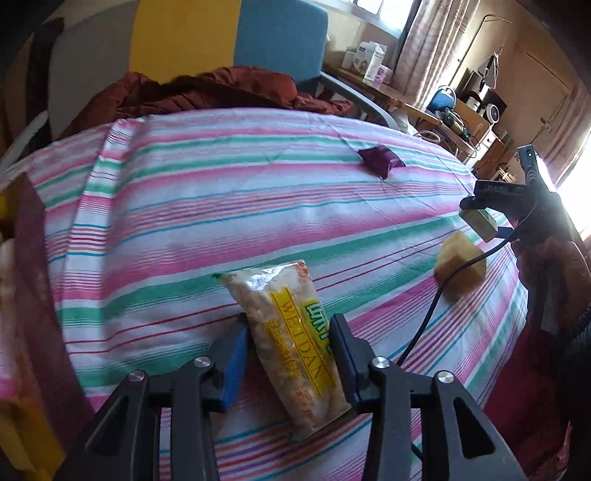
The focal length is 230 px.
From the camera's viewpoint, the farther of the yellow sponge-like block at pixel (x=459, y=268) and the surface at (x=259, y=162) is the surface at (x=259, y=162).
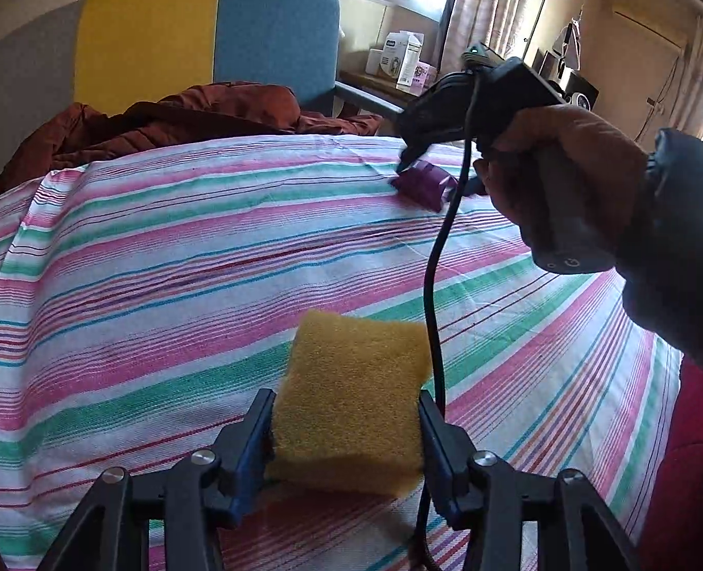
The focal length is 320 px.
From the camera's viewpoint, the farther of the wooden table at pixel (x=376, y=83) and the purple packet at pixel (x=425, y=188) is the wooden table.
